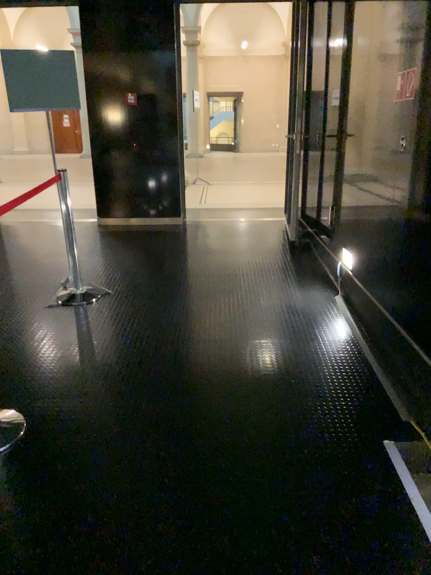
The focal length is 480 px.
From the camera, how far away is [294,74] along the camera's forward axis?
4555 mm

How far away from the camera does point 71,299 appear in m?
3.79

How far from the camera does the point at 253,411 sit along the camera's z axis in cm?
245

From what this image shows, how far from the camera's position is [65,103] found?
11.3 ft

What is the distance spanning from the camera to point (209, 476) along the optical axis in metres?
2.03

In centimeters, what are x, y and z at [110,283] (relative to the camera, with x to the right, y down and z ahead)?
(-92, 2, 420)

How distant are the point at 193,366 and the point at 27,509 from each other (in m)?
1.21

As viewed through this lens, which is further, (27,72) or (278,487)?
(27,72)

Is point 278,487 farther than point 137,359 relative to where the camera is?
No

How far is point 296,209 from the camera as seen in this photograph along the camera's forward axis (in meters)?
4.85

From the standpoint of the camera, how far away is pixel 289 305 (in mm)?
3660

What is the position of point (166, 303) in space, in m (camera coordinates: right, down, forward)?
(-0.38, 0.17, 3.77)

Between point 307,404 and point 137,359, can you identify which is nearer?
point 307,404

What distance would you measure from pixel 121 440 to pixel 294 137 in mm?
3482

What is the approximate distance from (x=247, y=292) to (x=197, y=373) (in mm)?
1333

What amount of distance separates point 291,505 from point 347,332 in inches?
61.4

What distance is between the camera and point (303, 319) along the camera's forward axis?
3.42m

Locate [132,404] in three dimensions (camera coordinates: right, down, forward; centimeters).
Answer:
(-43, 65, 251)

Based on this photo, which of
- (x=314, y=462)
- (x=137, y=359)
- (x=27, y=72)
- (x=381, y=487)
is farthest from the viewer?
(x=27, y=72)

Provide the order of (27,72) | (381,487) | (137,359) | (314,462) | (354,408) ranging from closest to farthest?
(381,487) < (314,462) < (354,408) < (137,359) < (27,72)

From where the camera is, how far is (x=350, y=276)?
354 centimetres

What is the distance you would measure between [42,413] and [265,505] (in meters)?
1.23

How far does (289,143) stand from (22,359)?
10.6ft
